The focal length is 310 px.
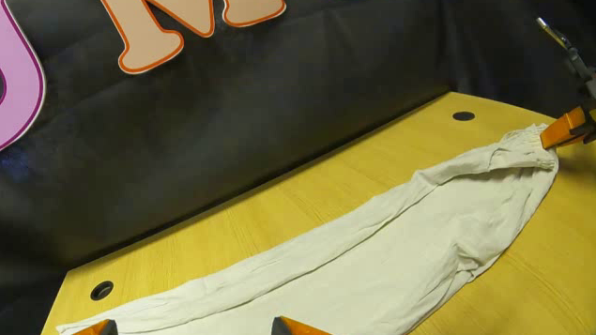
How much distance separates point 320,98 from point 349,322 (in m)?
0.469

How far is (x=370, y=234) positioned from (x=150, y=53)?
44.0 centimetres

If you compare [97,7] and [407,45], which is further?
[407,45]

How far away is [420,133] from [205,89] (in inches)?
18.15

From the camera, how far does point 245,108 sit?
0.531 metres

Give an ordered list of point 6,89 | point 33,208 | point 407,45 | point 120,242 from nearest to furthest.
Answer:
point 6,89 < point 33,208 < point 120,242 < point 407,45

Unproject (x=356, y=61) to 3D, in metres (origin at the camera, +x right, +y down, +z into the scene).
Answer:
(0.141, -0.256, 0.612)

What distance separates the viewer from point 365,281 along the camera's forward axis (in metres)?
0.308

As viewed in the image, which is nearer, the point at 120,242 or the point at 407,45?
the point at 120,242

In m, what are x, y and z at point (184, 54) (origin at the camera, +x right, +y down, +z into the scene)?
(-0.170, -0.216, 0.439)

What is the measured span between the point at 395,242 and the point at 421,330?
0.437ft

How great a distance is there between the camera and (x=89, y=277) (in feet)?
1.458

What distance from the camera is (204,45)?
453 mm

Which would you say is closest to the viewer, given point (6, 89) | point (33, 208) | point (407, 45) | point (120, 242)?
point (6, 89)

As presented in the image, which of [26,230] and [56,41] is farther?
[26,230]

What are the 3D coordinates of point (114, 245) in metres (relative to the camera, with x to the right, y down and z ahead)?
(-0.355, 0.176, 0.493)

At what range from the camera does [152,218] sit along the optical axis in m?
0.506

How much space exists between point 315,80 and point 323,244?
14.41 inches

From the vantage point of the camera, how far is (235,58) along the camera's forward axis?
0.492 m

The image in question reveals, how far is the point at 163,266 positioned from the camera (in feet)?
1.434

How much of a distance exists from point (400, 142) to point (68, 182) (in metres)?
0.645

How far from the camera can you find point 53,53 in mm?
311

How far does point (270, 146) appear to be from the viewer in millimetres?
584
